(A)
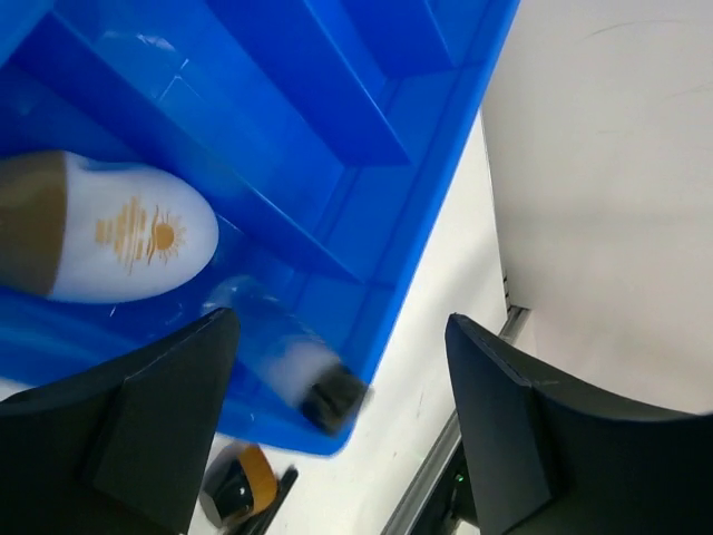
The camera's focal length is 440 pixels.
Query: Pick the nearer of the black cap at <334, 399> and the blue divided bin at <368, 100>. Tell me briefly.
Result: The black cap, by the look of it.
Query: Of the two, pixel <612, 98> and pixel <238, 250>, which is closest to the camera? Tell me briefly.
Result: Closer: pixel <238, 250>
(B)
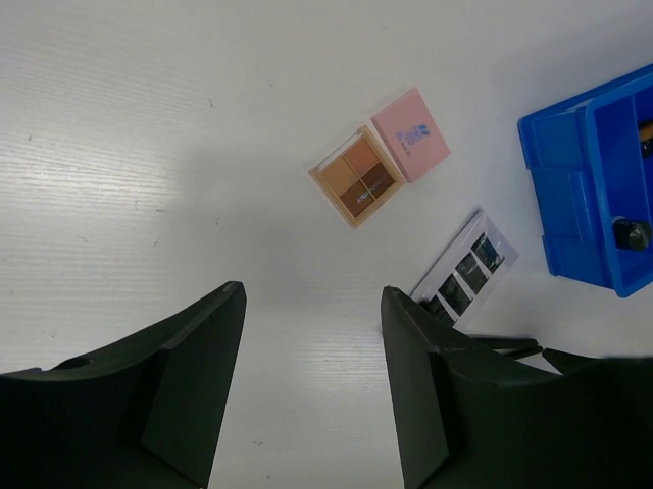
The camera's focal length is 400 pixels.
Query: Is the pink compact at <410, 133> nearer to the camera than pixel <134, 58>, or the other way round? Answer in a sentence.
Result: Pixel <134, 58> is nearer.
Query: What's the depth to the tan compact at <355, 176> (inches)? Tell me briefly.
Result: Around 14.5 inches.
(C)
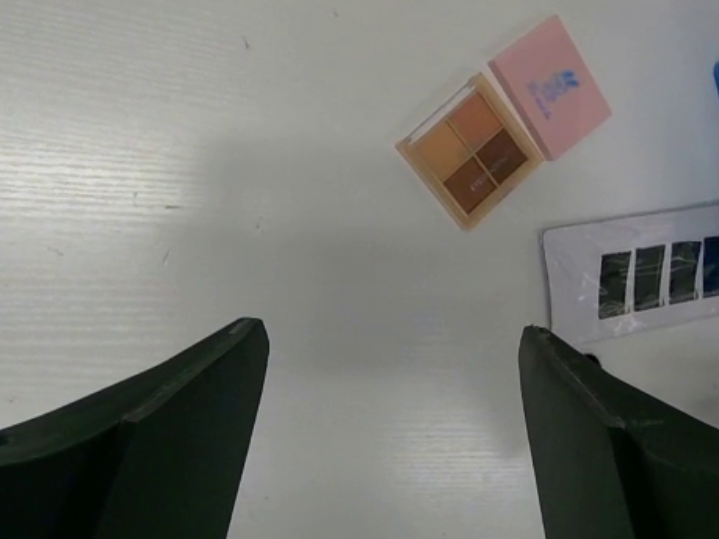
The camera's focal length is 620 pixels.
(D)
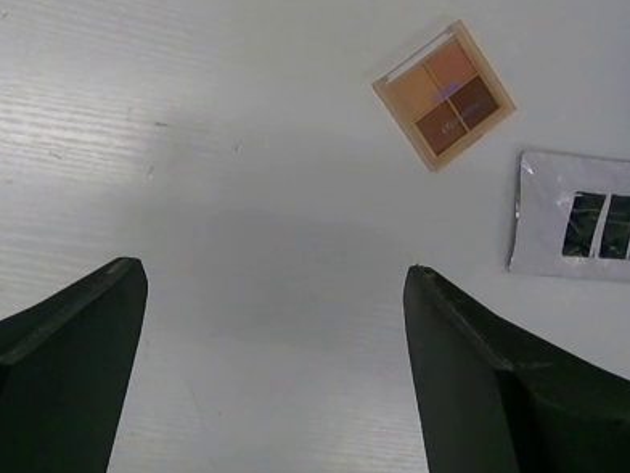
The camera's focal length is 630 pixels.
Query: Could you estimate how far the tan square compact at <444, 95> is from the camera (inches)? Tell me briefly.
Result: Looks like 15.4 inches.
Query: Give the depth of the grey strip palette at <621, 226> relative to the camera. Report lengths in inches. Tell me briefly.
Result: Looks like 17.1 inches.
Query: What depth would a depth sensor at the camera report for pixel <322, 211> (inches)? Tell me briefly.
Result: Maybe 15.2 inches.
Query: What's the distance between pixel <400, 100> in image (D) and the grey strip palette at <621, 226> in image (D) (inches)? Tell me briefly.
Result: 7.1 inches or so.
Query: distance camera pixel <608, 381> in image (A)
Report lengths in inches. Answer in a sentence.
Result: Its depth is about 26.6 inches.
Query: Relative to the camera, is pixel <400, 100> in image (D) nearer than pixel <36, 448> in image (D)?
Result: no
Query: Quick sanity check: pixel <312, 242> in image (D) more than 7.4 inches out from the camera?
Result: yes
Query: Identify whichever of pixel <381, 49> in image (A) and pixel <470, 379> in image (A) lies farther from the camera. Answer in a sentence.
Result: It would be pixel <381, 49> in image (A).
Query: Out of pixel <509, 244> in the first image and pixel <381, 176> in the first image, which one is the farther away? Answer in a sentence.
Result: Pixel <509, 244> in the first image is further.
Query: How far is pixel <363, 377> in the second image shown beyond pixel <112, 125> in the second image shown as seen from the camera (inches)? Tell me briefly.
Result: About 4.1 inches further away.
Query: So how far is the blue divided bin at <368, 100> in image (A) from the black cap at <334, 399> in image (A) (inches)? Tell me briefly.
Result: 6.0 inches
